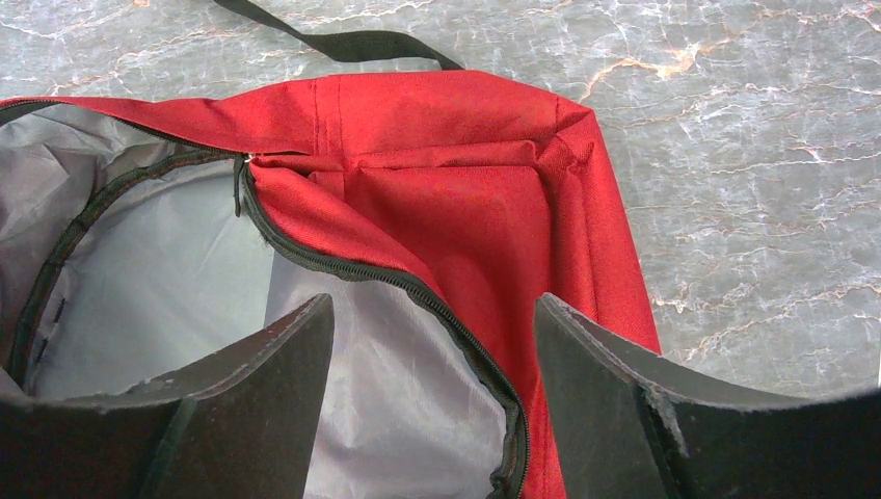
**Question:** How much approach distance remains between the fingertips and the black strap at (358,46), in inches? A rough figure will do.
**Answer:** 10 inches

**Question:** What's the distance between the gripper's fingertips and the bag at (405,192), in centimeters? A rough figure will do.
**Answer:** 15 centimeters

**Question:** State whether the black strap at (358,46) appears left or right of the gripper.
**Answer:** left

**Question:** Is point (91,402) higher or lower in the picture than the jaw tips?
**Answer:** lower

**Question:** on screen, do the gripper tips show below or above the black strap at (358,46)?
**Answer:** below

